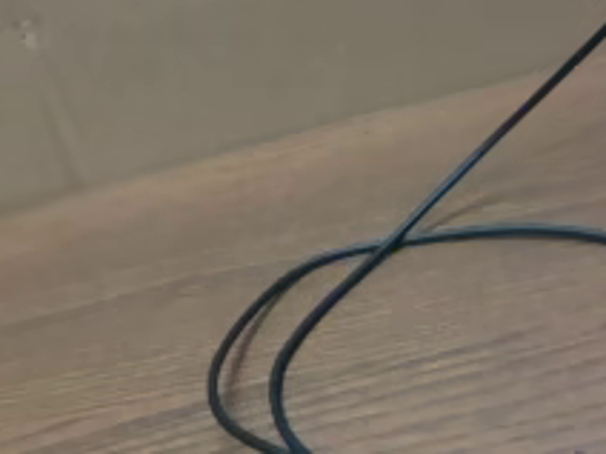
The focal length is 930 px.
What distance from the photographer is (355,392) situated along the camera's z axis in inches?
15.46

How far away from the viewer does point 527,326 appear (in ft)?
1.335

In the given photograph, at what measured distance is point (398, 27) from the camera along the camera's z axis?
60.3 centimetres

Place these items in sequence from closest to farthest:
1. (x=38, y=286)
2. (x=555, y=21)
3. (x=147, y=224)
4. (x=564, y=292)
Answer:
1. (x=564, y=292)
2. (x=38, y=286)
3. (x=147, y=224)
4. (x=555, y=21)

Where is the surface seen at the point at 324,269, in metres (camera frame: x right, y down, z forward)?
(0.008, 0.021, 0.478)

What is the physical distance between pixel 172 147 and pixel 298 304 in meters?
0.215

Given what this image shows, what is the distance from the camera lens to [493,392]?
1.236ft

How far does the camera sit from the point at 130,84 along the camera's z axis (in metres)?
0.610

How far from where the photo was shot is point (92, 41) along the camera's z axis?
1.951 feet

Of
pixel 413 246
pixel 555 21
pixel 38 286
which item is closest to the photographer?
pixel 413 246

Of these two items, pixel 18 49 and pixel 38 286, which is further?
pixel 18 49

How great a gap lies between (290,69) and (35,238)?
19.9 cm

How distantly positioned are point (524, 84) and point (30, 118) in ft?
1.046

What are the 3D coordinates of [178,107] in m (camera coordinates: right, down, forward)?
(-0.085, -0.081, 0.619)

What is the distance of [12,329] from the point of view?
1.628 feet

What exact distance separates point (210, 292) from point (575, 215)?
179 millimetres

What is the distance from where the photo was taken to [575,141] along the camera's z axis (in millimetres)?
531

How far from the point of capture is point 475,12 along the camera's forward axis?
603 mm

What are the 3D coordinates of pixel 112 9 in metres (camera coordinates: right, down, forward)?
(-0.123, -0.140, 0.586)

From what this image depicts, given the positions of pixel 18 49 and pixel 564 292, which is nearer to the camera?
pixel 564 292

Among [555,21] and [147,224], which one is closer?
[147,224]

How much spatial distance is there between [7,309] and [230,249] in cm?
13.4

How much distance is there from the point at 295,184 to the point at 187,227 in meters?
0.070
